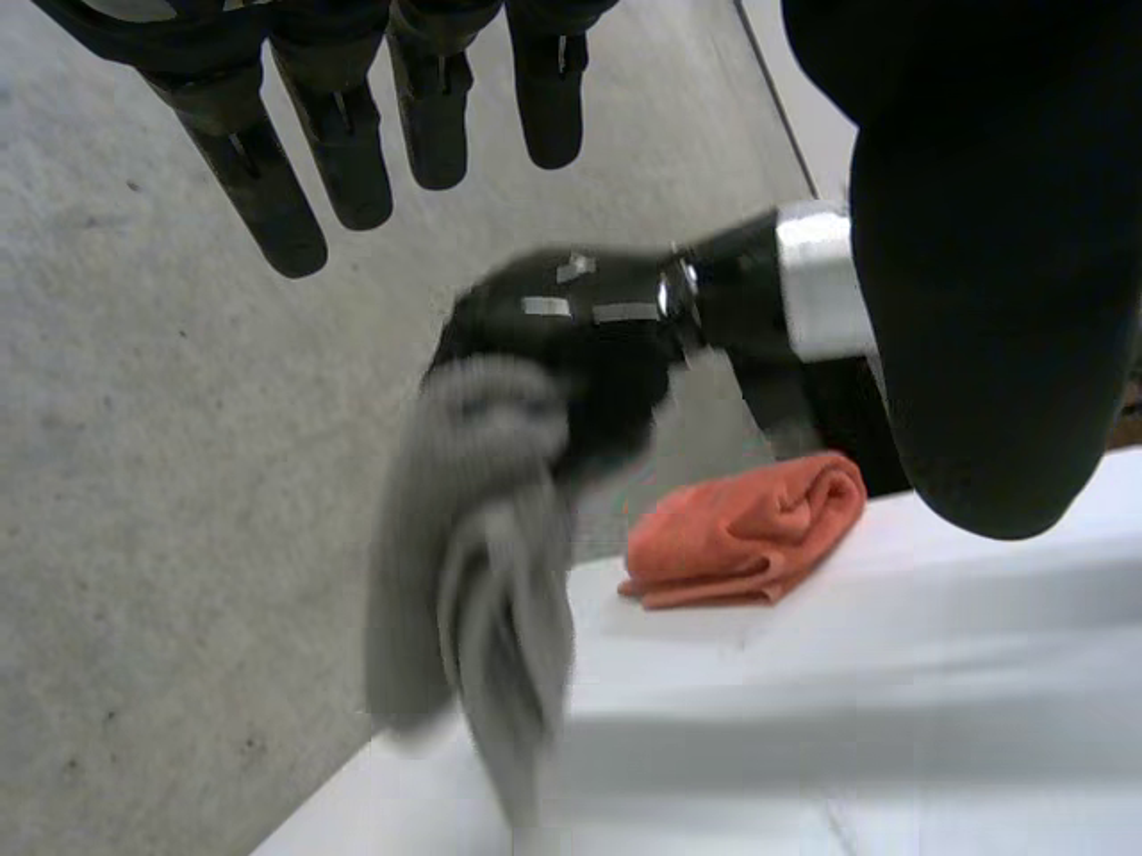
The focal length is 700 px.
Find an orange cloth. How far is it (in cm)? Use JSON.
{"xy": [750, 528], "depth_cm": 60.3}
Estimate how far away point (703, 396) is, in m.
1.480
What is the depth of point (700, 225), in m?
1.693
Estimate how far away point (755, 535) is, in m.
0.601
